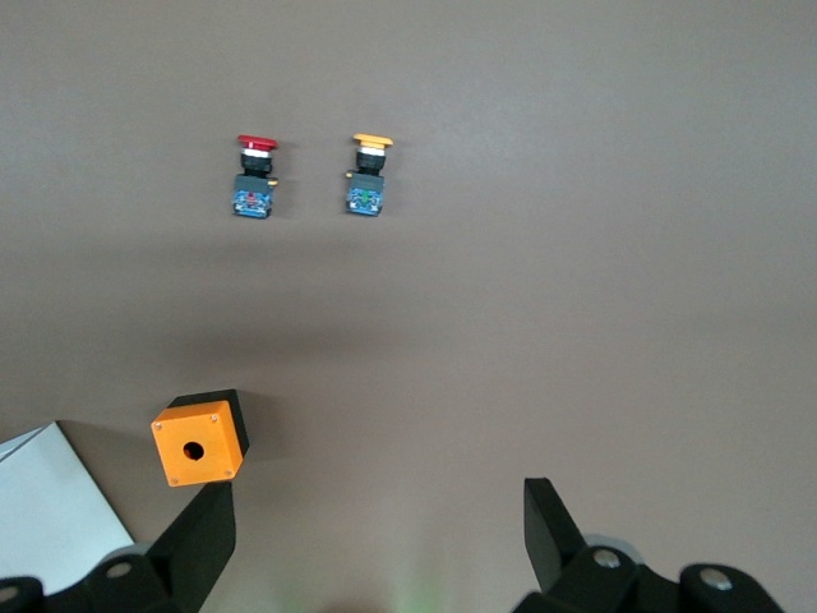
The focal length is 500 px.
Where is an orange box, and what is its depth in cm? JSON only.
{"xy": [199, 434], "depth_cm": 50.9}
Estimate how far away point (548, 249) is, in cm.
54.2
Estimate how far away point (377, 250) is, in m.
0.533
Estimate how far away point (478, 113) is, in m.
0.502
